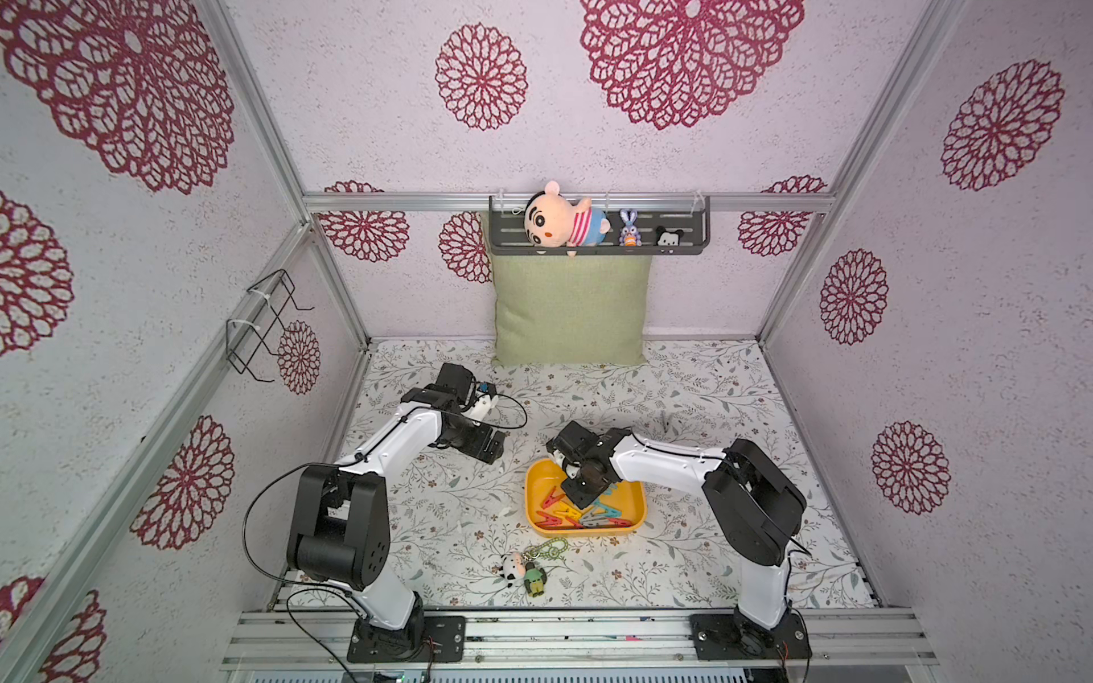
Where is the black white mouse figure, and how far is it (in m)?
(667, 241), 0.935 m
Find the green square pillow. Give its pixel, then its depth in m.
(552, 309), 1.027 m
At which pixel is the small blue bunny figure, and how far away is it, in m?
(631, 237), 0.918 m
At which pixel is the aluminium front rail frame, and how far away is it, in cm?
(862, 638), 77.7 cm
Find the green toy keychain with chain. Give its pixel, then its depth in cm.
(535, 577), 80.8 cm
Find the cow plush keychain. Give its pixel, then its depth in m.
(511, 566), 0.817 m
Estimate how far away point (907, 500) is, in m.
0.799
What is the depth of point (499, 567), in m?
0.832
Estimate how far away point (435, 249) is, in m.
1.067
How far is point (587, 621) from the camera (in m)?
0.785
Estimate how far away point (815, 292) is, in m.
1.060
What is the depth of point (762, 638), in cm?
65.0
